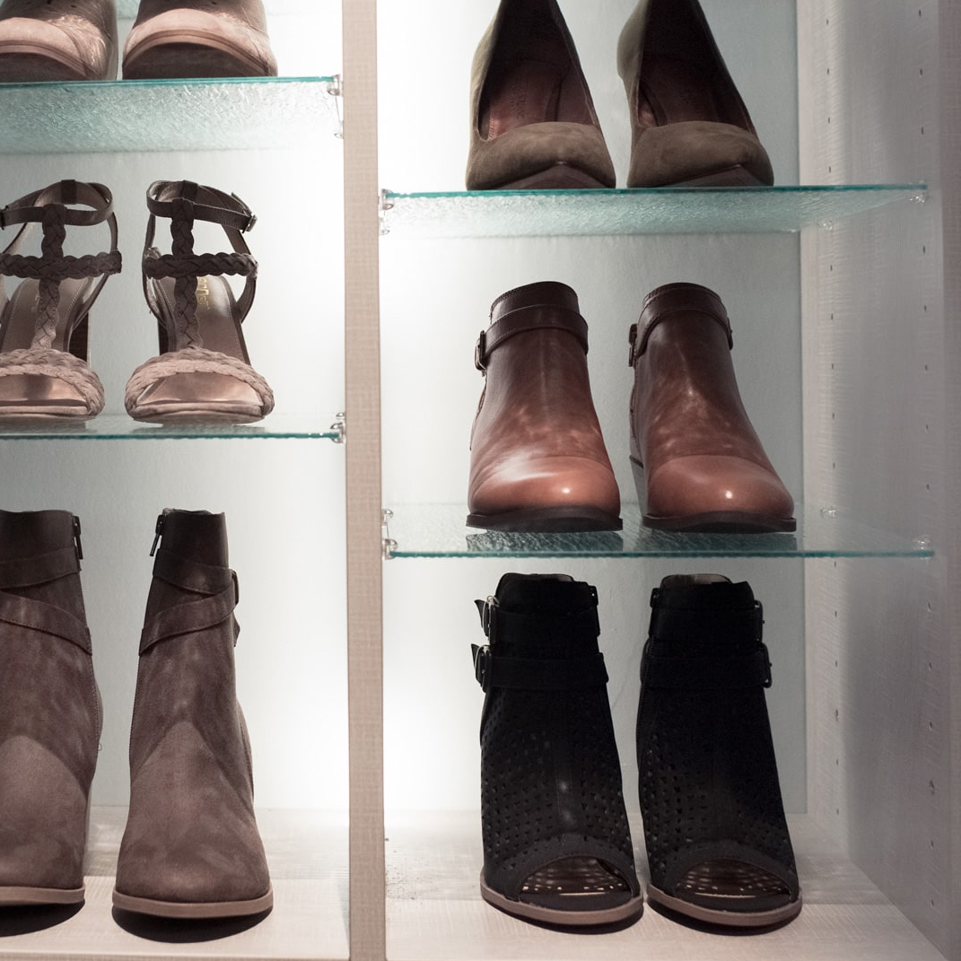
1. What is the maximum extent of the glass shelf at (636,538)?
It measures roughly 305 mm.
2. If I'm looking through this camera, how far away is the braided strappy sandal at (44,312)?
946 mm from the camera.
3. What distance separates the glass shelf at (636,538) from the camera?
Roughly 871 mm from the viewpoint.
